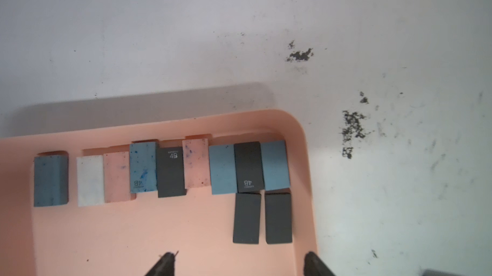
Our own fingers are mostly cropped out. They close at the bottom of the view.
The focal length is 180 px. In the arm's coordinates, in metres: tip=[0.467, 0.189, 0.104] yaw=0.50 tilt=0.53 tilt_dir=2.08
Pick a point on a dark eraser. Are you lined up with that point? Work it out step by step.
Dark eraser: at (247, 208)
Where the gripper would land: (241, 221)
Offset right in the image ≈ 0.007 m
Offset up in the image ≈ 0.012 m
Image right, in the arm's axes = (cos(yaw), sin(yaw)) = (cos(0.50), sin(0.50)) = (0.878, 0.479)
Image up, in the arm's axes = (-sin(yaw), cos(yaw)) = (-0.479, 0.878)
Move = offset right * image right + offset up * image up = 0.007 * (0.878, 0.479) + 0.012 * (-0.479, 0.878) = (0.000, 0.014) m
Goal = tip + move = (0.467, 0.189) + (0.000, 0.014) = (0.467, 0.203) m
Length of the move = sqrt(0.000^2 + 0.014^2) = 0.014 m
Lined up (within 0.02 m)? 0.014 < 0.02, so yes
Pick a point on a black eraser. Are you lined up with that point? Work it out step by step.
Black eraser: at (247, 151)
Where the gripper would land: (241, 221)
Offset right in the image ≈ 0.006 m
Offset up in the image ≈ 0.063 m
Image right, in the arm's axes = (cos(yaw), sin(yaw)) = (cos(0.50), sin(0.50)) = (0.878, 0.479)
Image up, in the arm's axes = (-sin(yaw), cos(yaw)) = (-0.479, 0.878)
Move = offset right * image right + offset up * image up = 0.006 * (0.878, 0.479) + 0.063 * (-0.479, 0.878) = (-0.025, 0.058) m
Goal = tip + move = (0.467, 0.189) + (-0.025, 0.058) = (0.442, 0.247) m
Length of the move = sqrt((-0.025)^2 + 0.058^2) = 0.063 m
Lined up (within 0.02 m)? 0.063 >= 0.02, so no
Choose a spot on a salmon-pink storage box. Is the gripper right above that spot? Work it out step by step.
Salmon-pink storage box: at (69, 256)
Where the gripper would land: (241, 221)
Offset right in the image ≈ -0.166 m
Offset up in the image ≈ -0.035 m
Image right, in the arm's axes = (cos(yaw), sin(yaw)) = (cos(0.50), sin(0.50)) = (0.878, 0.479)
Image up, in the arm's axes = (-sin(yaw), cos(yaw)) = (-0.479, 0.878)
Move = offset right * image right + offset up * image up = -0.166 * (0.878, 0.479) + (-0.035) * (-0.479, 0.878) = (-0.129, -0.110) m
Goal = tip + move = (0.467, 0.189) + (-0.129, -0.110) = (0.338, 0.079) m
Length of the move = sqrt((-0.129)^2 + (-0.110)^2) = 0.170 m
Lined up (within 0.02 m)? 0.170 >= 0.02, so no
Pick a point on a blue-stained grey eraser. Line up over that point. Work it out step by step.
Blue-stained grey eraser: at (51, 166)
Where the gripper would land: (241, 221)
Offset right in the image ≈ -0.176 m
Offset up in the image ≈ 0.046 m
Image right, in the arm's axes = (cos(yaw), sin(yaw)) = (cos(0.50), sin(0.50)) = (0.878, 0.479)
Image up, in the arm's axes = (-sin(yaw), cos(yaw)) = (-0.479, 0.878)
Move = offset right * image right + offset up * image up = -0.176 * (0.878, 0.479) + 0.046 * (-0.479, 0.878) = (-0.177, -0.044) m
Goal = tip + move = (0.467, 0.189) + (-0.177, -0.044) = (0.290, 0.145) m
Length of the move = sqrt((-0.177)^2 + (-0.044)^2) = 0.182 m
Already lined up (within 0.02 m)? 0.182 >= 0.02, so no
